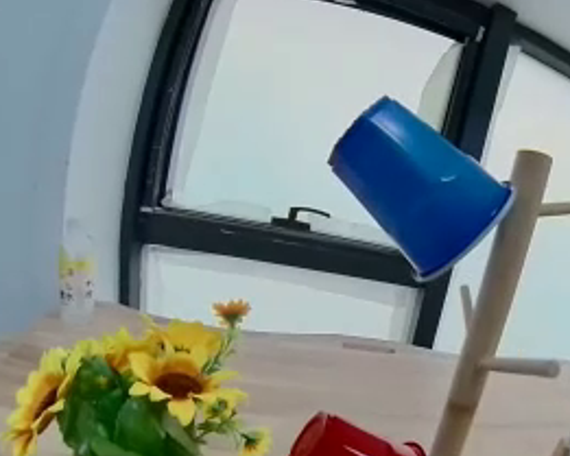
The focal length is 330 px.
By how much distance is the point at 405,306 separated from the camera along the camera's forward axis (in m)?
0.995

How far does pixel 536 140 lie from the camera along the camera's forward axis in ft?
3.034

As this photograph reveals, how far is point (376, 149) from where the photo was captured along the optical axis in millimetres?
146

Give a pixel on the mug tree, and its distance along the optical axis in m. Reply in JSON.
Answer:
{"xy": [496, 284], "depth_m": 0.151}

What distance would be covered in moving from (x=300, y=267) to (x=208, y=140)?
47.5 centimetres

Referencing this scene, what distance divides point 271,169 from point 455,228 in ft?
3.129

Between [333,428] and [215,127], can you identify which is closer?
[333,428]

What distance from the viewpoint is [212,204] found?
1091 millimetres

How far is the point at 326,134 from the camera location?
3.387 feet

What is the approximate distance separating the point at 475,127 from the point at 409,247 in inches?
36.42

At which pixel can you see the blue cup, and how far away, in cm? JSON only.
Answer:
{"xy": [418, 188], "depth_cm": 13.9}

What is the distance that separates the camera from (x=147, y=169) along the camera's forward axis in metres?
1.018

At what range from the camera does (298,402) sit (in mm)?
454

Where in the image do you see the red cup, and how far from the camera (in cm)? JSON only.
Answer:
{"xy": [346, 452], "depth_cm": 16.8}

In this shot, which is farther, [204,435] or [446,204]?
[204,435]

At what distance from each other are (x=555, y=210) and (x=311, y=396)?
17.60 inches

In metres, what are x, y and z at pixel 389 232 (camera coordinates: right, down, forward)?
(0.051, 0.001, 0.159)

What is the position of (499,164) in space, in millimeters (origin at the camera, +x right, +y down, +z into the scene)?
(676, -245, 947)

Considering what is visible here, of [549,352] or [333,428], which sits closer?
[333,428]

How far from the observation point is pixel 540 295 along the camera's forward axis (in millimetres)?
936
